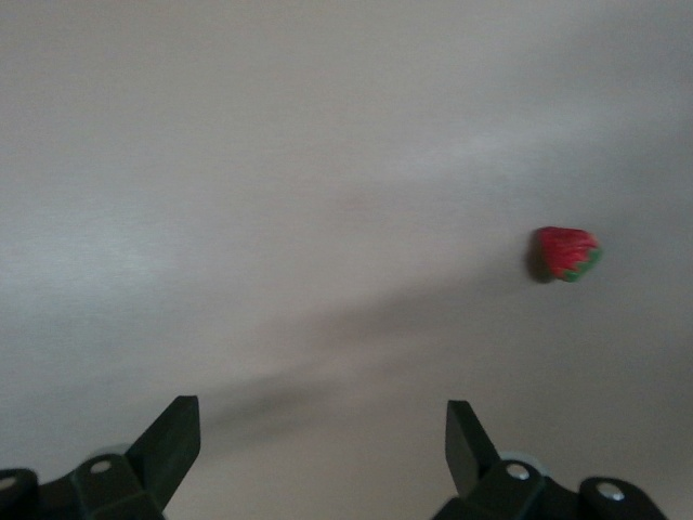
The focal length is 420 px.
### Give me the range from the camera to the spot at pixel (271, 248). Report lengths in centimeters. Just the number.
25.8

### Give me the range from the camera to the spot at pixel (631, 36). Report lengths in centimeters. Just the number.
26.9

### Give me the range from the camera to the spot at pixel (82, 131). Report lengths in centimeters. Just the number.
24.3

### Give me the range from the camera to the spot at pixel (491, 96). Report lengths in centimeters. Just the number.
26.3

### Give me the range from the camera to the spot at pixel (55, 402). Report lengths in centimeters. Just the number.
25.5

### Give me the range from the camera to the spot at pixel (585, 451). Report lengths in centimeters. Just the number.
29.0

